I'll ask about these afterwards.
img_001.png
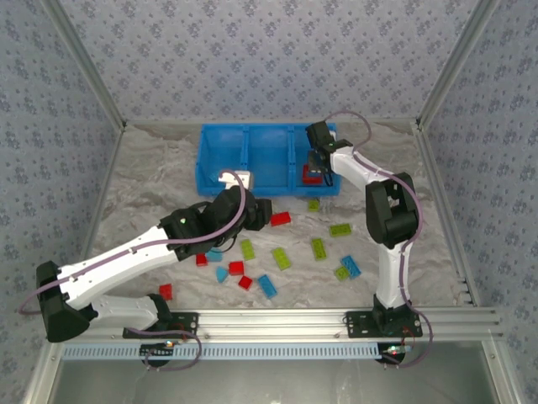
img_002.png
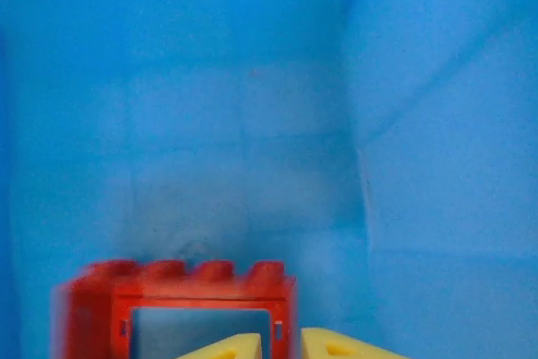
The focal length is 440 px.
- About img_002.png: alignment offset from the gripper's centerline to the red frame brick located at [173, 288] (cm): left 2.6, up 0.2
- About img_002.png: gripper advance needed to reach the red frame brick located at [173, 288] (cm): 1.8
